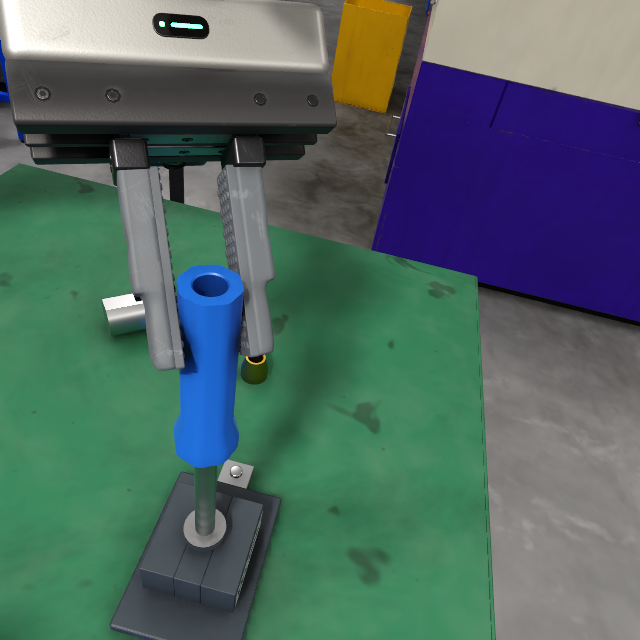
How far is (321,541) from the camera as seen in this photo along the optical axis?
0.377 metres

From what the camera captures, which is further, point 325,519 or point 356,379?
point 356,379

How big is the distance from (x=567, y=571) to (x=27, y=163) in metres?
2.430

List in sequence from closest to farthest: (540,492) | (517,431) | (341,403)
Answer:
(341,403) < (540,492) < (517,431)

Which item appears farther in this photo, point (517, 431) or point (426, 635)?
point (517, 431)

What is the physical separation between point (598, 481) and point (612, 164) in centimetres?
96.3

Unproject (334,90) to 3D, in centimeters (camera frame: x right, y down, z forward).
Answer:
(9.2, -145.2, 327.5)

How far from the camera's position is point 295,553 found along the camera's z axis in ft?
1.206

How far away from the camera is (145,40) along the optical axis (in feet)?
0.571

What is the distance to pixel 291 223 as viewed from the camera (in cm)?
217.8

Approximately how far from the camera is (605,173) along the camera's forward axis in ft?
5.381

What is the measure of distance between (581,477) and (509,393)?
313 mm

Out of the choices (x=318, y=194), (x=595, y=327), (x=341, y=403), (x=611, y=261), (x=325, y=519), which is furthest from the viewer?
(x=318, y=194)

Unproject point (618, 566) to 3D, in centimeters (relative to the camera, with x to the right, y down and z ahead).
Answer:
(73.0, 60.3, 126.6)

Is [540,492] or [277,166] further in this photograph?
[277,166]

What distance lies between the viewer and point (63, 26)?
0.165 m

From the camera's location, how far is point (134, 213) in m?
0.185

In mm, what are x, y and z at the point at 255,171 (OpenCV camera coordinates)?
(-25, -58, 201)

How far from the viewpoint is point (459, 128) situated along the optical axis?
164.1 cm

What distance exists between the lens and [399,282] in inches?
24.68

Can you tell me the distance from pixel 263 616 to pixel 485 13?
62.68 inches

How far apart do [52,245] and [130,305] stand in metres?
0.170

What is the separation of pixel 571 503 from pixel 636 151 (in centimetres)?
106.7
